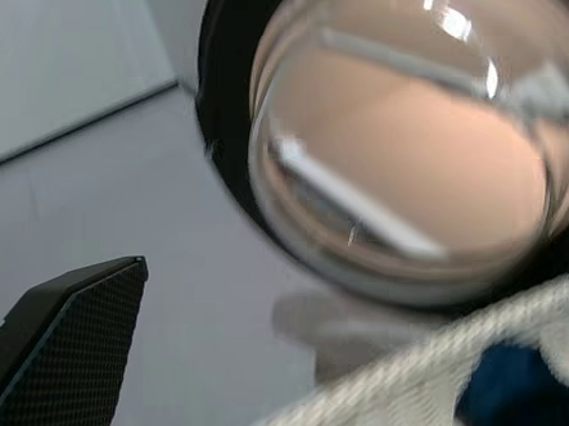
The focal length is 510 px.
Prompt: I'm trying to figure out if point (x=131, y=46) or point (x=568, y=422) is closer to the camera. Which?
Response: point (x=568, y=422)

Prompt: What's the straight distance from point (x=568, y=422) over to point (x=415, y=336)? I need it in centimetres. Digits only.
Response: 52

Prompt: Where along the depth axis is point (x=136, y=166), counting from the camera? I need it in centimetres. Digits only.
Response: 151

